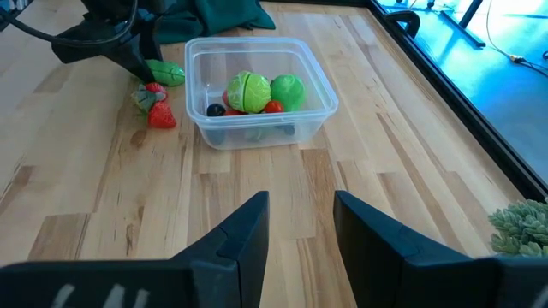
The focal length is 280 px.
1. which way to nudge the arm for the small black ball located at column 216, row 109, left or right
left
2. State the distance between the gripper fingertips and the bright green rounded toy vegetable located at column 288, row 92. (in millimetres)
270 millimetres
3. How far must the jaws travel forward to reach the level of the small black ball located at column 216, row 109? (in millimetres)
253 millimetres
